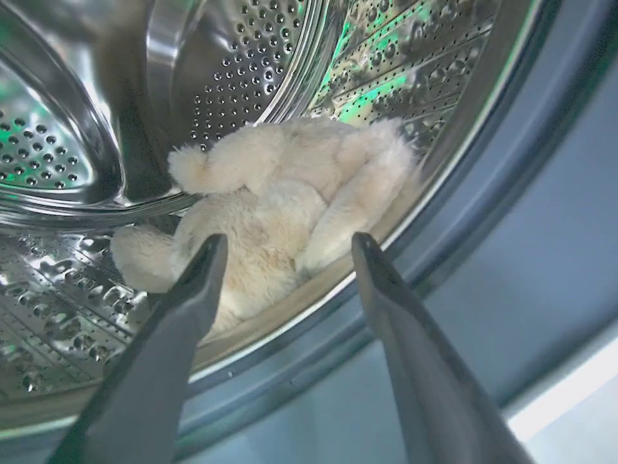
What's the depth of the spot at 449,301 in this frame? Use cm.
15.7

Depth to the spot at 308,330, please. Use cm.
18.6

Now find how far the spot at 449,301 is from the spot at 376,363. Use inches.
1.9

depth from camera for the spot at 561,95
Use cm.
12.7

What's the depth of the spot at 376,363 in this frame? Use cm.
16.1

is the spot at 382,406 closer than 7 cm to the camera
No

